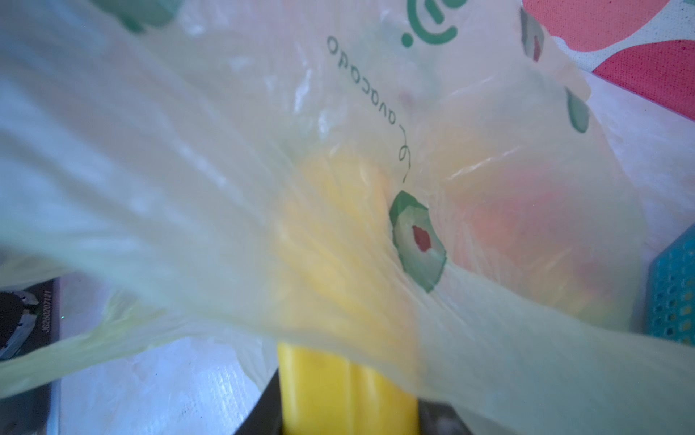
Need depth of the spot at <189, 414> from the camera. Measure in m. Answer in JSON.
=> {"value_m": 0.194}
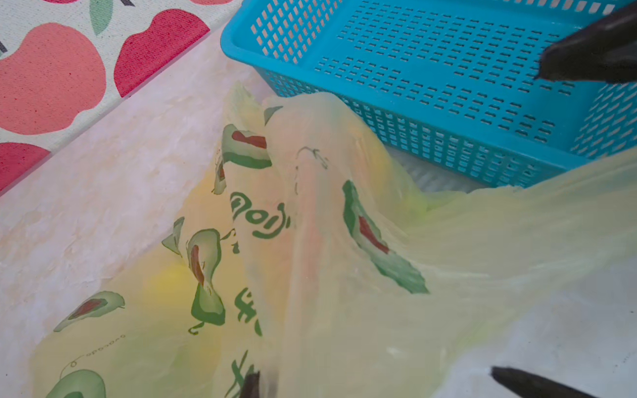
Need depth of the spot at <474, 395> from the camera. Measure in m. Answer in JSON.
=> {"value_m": 0.264}
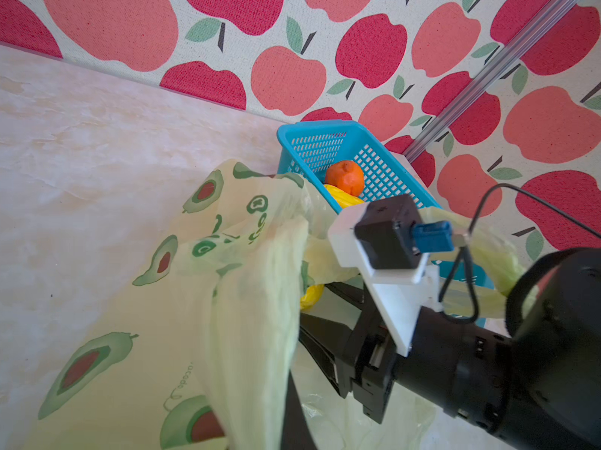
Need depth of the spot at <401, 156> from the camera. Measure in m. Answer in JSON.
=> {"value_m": 0.895}
